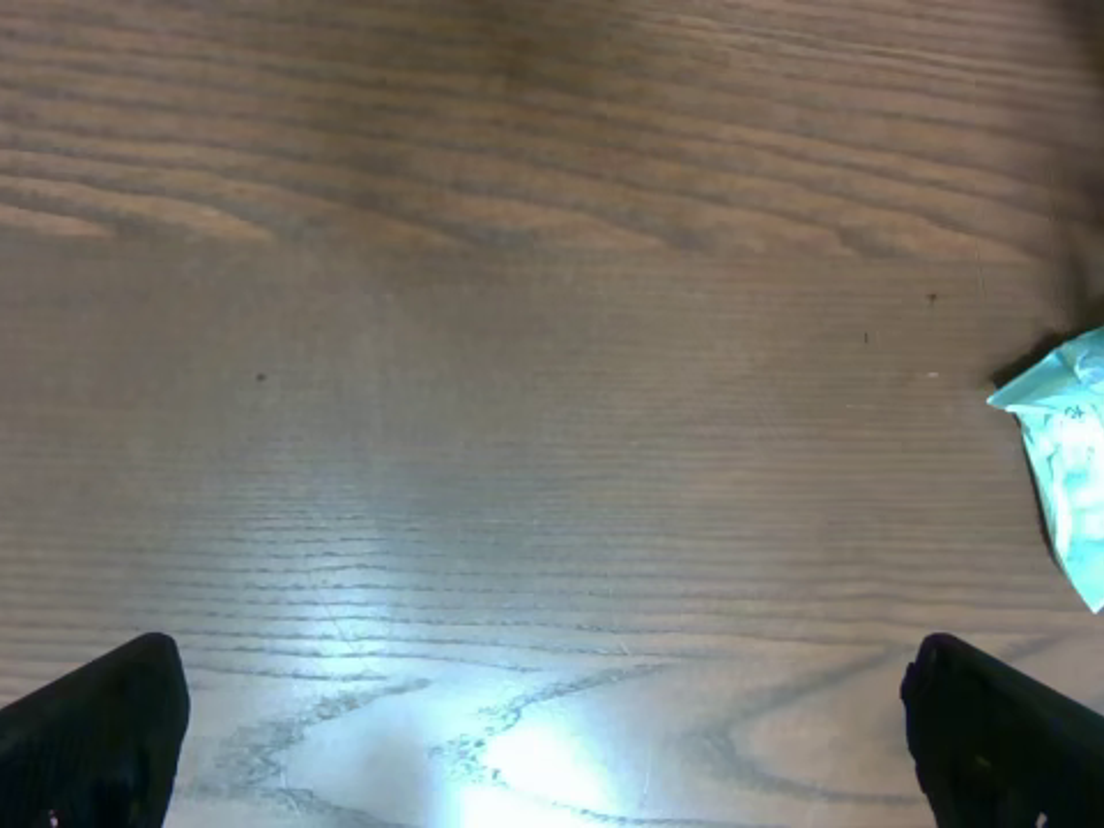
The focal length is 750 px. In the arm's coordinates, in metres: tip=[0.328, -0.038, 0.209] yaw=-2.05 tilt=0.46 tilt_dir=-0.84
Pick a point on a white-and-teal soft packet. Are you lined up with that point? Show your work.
White-and-teal soft packet: pixel (1089, 401)
Going straight down, the gripper lands at: (446, 482)
Error right in the image ≈ 0.281 m
Error up in the image ≈ 0.036 m
Image right, in the arm's axes = (cos(yaw), sin(yaw)) = (cos(-2.05), sin(-2.05)) = (-0.461, -0.887)
Image up, in the arm's axes = (-sin(yaw), cos(yaw)) = (0.887, -0.461)
Move = error right * image right + error up * image up = 0.281 * (-0.461, -0.887) + 0.036 * (0.887, -0.461) = (-0.098, -0.266) m
Goal = tip + move = (0.328, -0.038) + (-0.098, -0.266) = (0.230, -0.304) m
Length of the move = sqrt((-0.098)^2 + (-0.266)^2) = 0.283 m
Lined up (within 0.02 m)? 0.283 >= 0.02, so no
